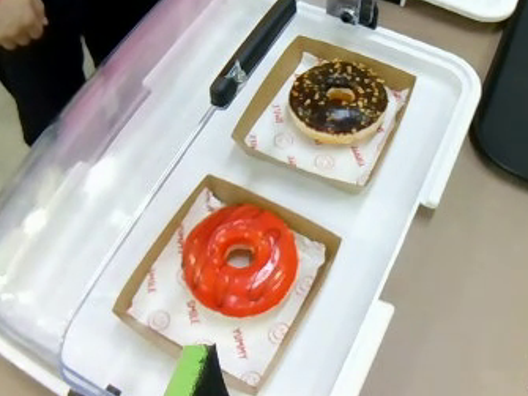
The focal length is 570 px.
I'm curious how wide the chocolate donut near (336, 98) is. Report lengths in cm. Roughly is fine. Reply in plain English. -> The real width of the chocolate donut near (336, 98) is roughly 9 centimeters.
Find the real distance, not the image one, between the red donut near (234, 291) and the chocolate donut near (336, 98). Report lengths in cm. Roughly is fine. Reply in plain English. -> In the real scene, the red donut near (234, 291) and the chocolate donut near (336, 98) are separated by 21 centimeters, point to point.
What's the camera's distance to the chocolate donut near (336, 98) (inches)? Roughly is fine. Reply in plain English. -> In camera coordinates, the chocolate donut near (336, 98) has a depth of 21 inches.
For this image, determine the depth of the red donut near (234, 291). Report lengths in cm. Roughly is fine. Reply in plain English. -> The red donut near (234, 291) is at a depth of 42 centimeters.
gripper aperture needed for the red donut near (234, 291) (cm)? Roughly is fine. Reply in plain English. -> The physical width of the red donut near (234, 291) comes out to 9 centimeters.
